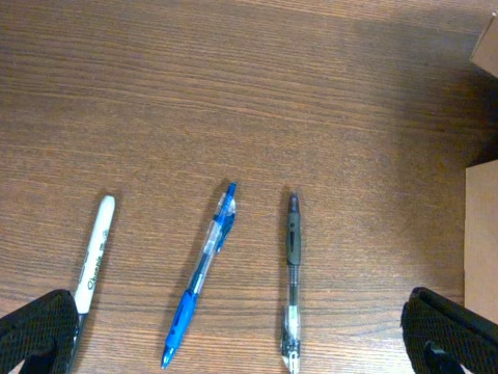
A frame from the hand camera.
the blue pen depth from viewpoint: 26.1 centimetres
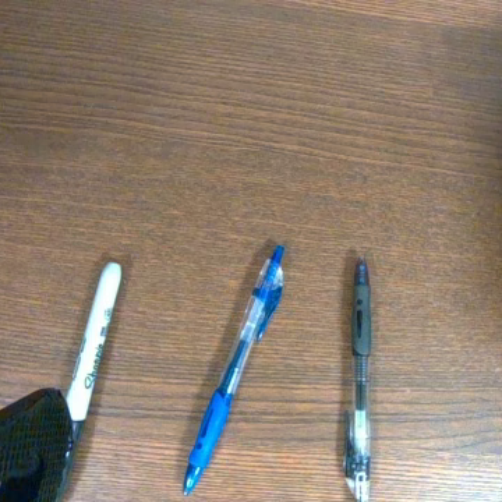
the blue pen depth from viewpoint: 26.1 centimetres
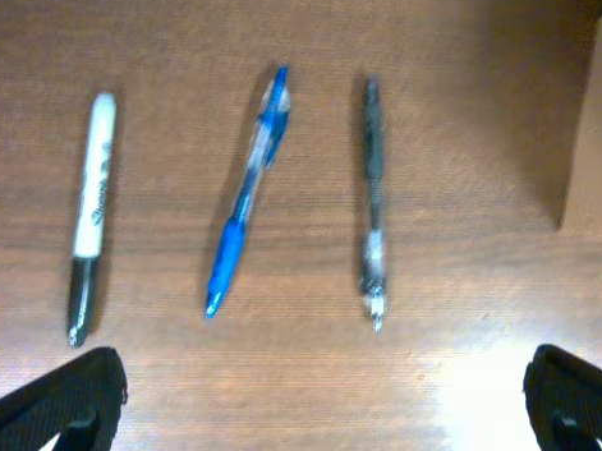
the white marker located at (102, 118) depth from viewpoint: 21.6 centimetres
